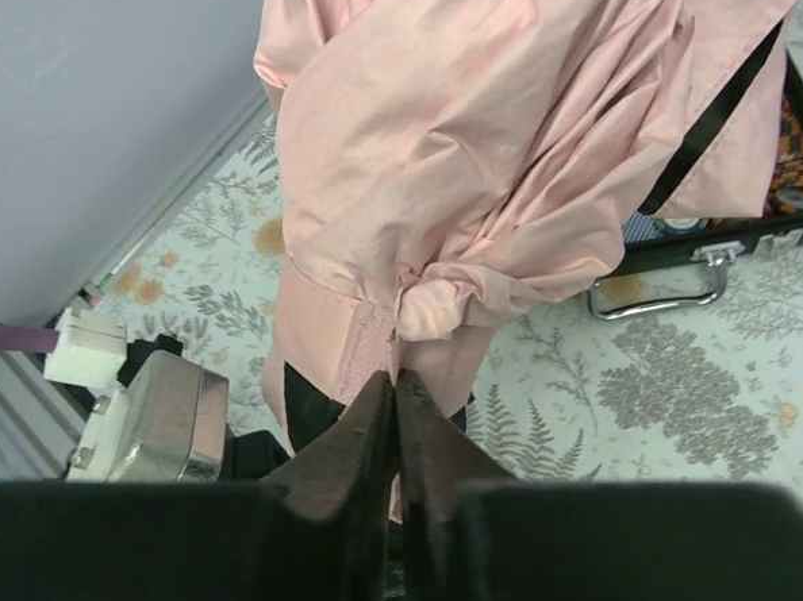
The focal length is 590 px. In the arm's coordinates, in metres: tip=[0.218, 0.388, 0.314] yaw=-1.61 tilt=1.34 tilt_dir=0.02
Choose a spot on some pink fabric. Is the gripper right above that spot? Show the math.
Pink fabric: at (490, 103)
Going straight down, the gripper lands at: (509, 519)
Gap right in the image ≈ 0.033 m (as if seen from straight overhead; perspective puts the point's pixel left of the landing spot)
Gap up in the image ≈ 0.039 m
Image right, in the arm's axes = (cos(yaw), sin(yaw)) = (cos(-1.61), sin(-1.61)) = (-0.039, -0.999)
Image up, in the arm's axes = (-sin(yaw), cos(yaw)) = (0.999, -0.039)
Move = gap right × image right + gap up × image up = 0.033 × (-0.039, -0.999) + 0.039 × (0.999, -0.039) = (0.038, -0.034) m
Target = tip + move = (0.218, 0.388) + (0.038, -0.034) = (0.256, 0.354) m
Length of the move = √(0.038² + (-0.034)²) = 0.051 m
Lined up (within 0.02 m)? 0.051 ≥ 0.02, so no
